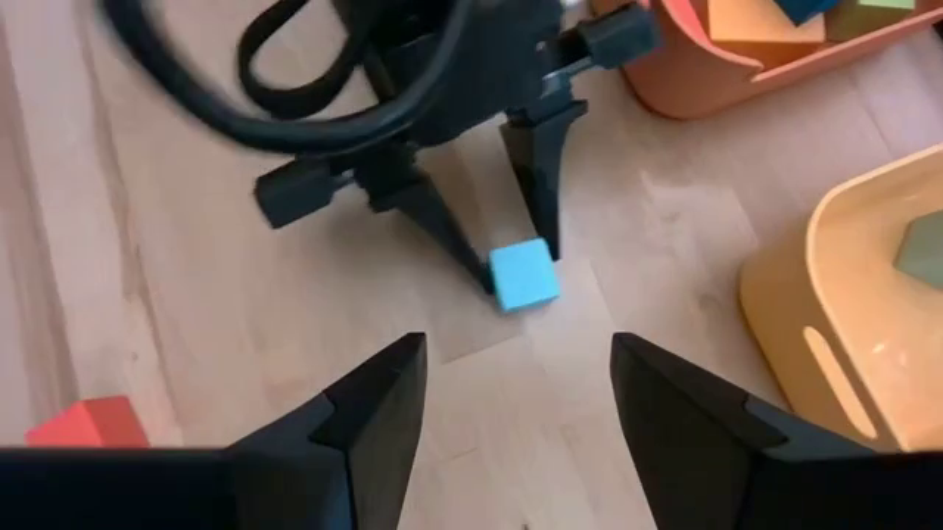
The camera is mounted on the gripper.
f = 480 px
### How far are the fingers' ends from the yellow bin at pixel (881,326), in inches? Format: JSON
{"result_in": 9.9}

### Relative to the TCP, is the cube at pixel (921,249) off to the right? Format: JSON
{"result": true}

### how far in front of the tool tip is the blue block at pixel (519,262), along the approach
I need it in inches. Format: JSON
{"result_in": 4.9}

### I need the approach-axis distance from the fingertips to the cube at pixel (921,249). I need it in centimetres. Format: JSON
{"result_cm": 13.8}

